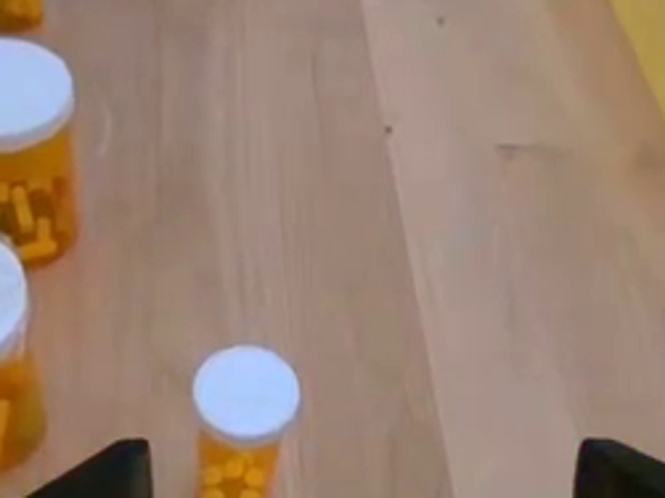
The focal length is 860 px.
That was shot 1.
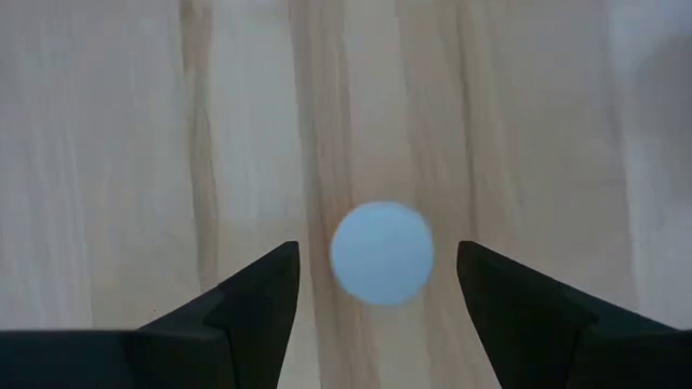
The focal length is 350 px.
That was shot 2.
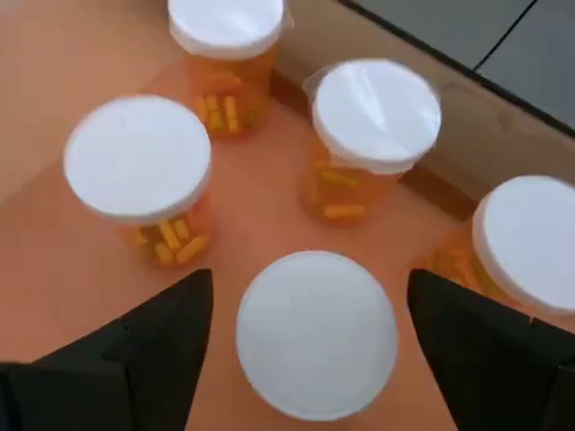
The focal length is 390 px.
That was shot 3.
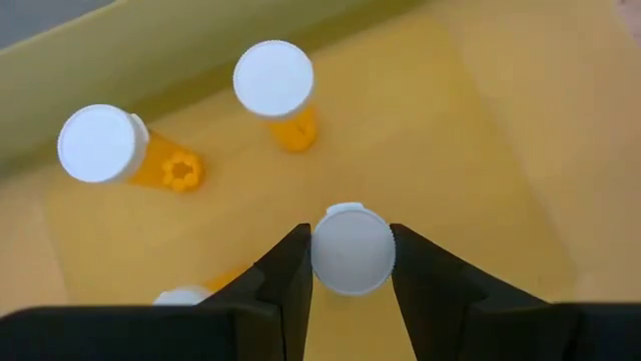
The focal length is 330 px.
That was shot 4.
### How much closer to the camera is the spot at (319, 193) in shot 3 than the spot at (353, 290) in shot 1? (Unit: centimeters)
14

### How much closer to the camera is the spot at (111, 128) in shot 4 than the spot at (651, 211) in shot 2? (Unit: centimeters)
5

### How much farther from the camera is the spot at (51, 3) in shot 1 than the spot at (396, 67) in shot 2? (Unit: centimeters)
24

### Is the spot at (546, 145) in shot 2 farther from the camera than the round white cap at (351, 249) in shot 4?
Yes

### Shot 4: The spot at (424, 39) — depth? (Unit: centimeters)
17

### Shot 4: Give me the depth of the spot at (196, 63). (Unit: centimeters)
14

